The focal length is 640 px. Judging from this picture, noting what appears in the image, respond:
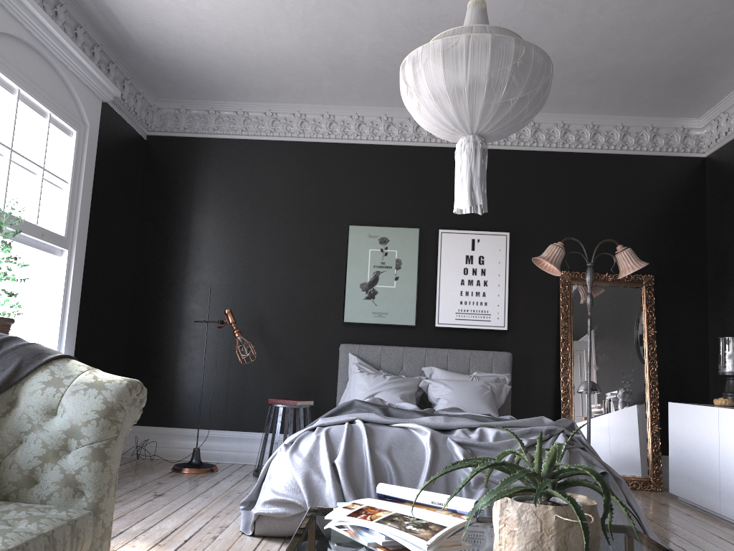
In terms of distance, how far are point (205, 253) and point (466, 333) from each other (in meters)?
2.96

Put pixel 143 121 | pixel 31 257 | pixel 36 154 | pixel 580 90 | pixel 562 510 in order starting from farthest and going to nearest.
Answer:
pixel 143 121, pixel 580 90, pixel 31 257, pixel 36 154, pixel 562 510

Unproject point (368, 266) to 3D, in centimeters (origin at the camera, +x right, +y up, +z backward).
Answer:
(2, 23, -683)

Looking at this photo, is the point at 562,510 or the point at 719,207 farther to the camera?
the point at 719,207

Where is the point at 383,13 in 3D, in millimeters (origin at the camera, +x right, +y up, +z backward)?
(131, 2226, -5151)

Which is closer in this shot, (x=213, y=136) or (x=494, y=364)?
(x=494, y=364)

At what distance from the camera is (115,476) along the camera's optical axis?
271 cm

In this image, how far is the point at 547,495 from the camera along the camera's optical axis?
1.49 m

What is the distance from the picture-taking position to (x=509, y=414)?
21.3ft

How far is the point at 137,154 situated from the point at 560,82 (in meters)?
4.47

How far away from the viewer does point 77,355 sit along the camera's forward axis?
5.80 metres

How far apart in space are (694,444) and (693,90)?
3.38 meters

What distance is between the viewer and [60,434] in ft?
8.73

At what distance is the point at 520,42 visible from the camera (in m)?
2.94

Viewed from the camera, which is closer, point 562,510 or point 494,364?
point 562,510

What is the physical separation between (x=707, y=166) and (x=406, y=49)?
3629 mm

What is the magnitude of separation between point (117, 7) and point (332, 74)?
2008 millimetres

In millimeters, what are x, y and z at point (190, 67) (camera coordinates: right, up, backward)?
(-1749, 2180, -6290)

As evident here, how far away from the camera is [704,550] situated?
4095 millimetres

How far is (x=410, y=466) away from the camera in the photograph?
153 inches

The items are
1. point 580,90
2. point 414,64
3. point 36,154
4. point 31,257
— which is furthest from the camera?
point 580,90

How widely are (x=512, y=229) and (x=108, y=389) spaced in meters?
5.04

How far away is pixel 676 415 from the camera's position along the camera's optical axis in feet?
19.4
